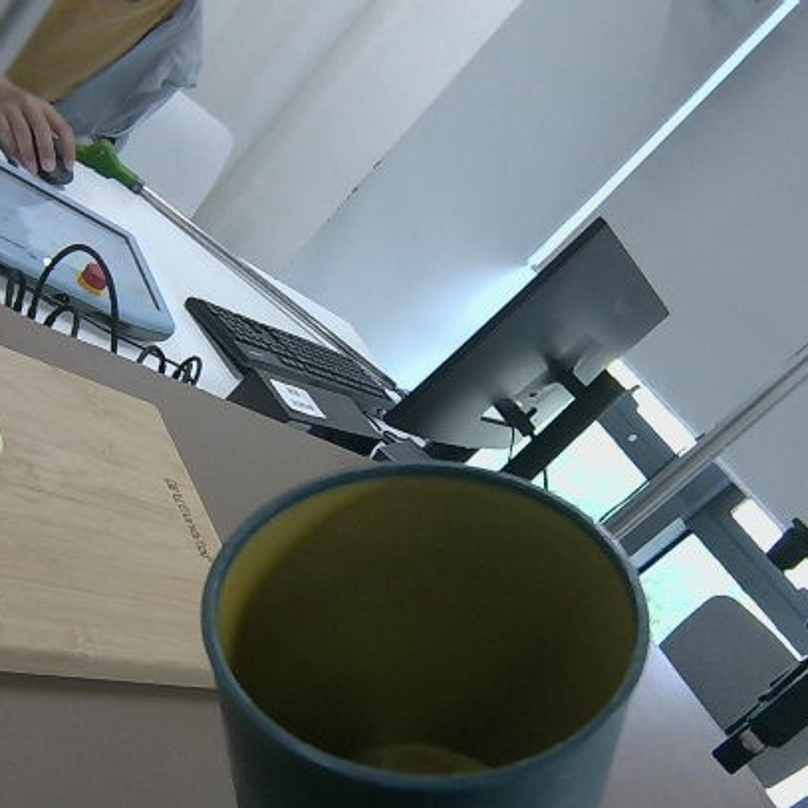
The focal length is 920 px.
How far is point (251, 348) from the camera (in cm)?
123.2
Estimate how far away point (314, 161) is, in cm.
251.7
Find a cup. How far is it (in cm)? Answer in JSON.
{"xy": [425, 630], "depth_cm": 21.1}
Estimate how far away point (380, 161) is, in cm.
239.7
